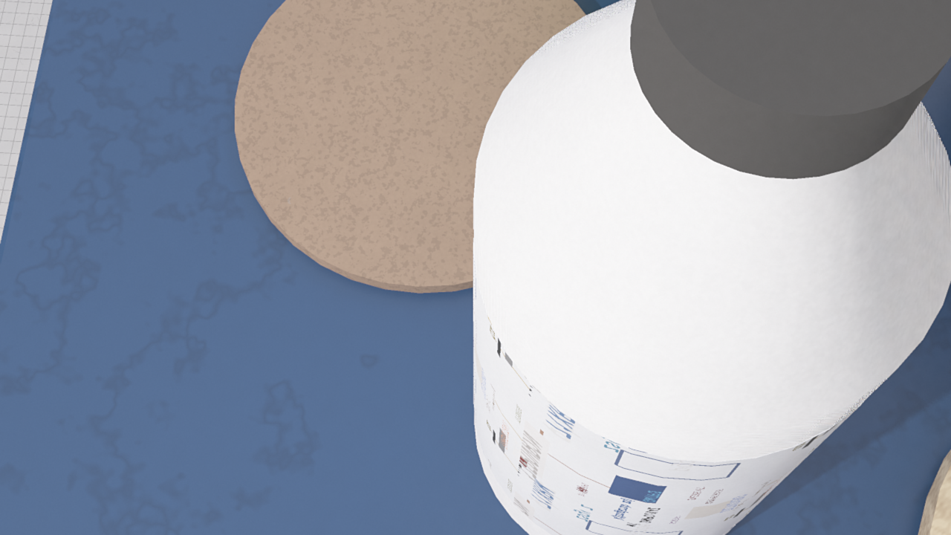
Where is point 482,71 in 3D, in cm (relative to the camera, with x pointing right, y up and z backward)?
(0.2, 4.5, -29.7)

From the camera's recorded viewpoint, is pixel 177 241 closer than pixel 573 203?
No

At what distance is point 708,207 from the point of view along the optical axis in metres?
0.135

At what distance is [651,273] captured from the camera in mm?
143

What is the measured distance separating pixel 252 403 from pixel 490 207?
12.6 centimetres

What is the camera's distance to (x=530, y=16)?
0.302 meters

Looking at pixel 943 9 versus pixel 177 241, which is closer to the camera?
pixel 943 9

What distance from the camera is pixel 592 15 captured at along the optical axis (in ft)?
0.554

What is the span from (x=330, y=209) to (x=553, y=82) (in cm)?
13.5

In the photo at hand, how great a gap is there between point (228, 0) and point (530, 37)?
7.3 centimetres

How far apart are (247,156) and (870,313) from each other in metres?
0.173

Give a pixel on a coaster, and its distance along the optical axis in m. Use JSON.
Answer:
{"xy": [382, 127], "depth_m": 0.292}

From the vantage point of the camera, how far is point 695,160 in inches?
5.23

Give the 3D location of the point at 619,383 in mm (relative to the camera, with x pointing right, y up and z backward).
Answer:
(17, -14, -154)

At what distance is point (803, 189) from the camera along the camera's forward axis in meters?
0.132

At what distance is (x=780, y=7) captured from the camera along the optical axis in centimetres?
11.9

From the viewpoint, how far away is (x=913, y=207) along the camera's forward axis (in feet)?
0.477

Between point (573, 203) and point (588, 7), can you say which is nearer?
point (573, 203)
